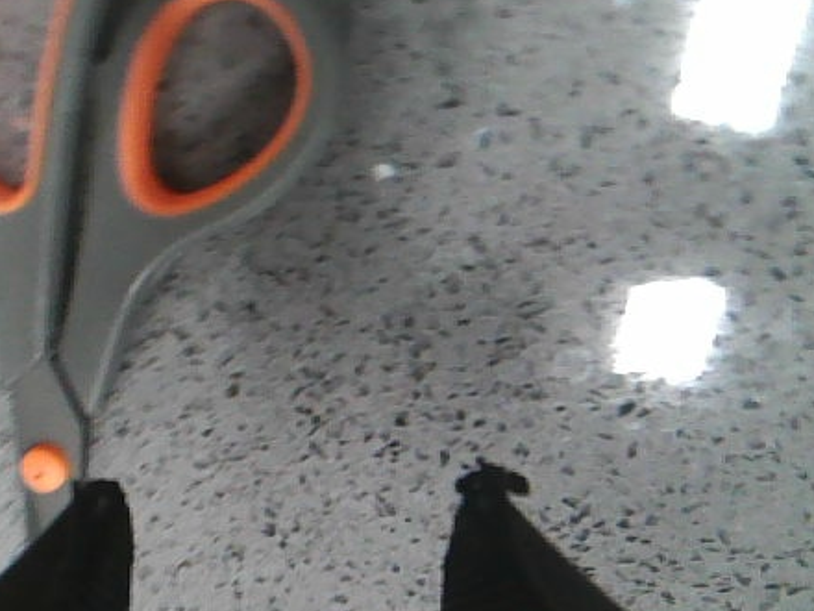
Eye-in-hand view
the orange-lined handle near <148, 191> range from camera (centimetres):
16.8
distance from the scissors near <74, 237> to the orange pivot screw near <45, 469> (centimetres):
5.2
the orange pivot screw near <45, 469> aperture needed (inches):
0.4
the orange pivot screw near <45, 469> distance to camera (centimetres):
19.3
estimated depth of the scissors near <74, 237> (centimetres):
17.5
